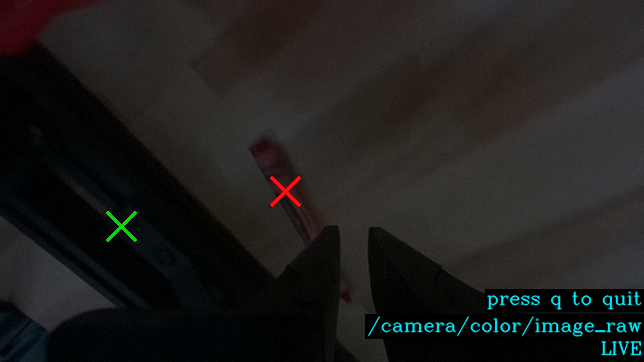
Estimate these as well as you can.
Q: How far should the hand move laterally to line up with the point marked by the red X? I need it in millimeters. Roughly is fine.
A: left: 27
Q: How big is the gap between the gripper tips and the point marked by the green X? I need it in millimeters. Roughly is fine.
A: 100
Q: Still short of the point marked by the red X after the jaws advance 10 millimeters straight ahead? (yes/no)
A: yes
